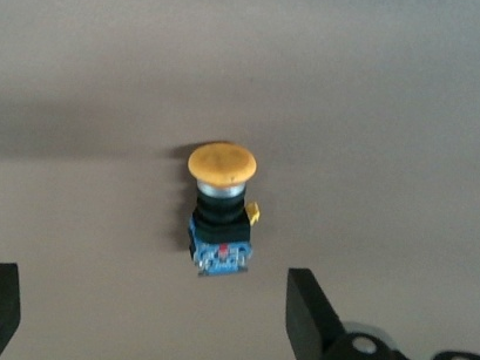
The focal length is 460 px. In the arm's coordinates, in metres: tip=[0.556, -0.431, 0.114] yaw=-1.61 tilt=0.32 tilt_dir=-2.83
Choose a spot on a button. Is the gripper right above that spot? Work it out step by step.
Button: pixel (221, 209)
Going straight down, the gripper lands at: (142, 151)
Error right in the picture ≈ 0.044 m
Error up in the picture ≈ -0.027 m
Picture right, in the arm's axes = (cos(yaw), sin(yaw)) = (cos(-1.61), sin(-1.61)) = (-0.039, -0.999)
Picture up, in the arm's axes = (-sin(yaw), cos(yaw)) = (0.999, -0.039)
Move = error right × picture right + error up × picture up = 0.044 × (-0.039, -0.999) + (-0.027) × (0.999, -0.039) = (-0.029, -0.043) m
New position = tip + move = (0.556, -0.431) + (-0.029, -0.043) = (0.527, -0.474) m
Length of the move = √((-0.029)² + (-0.043)²) = 0.052 m
Lined up (within 0.02 m)? 0.052 ≥ 0.02, so no
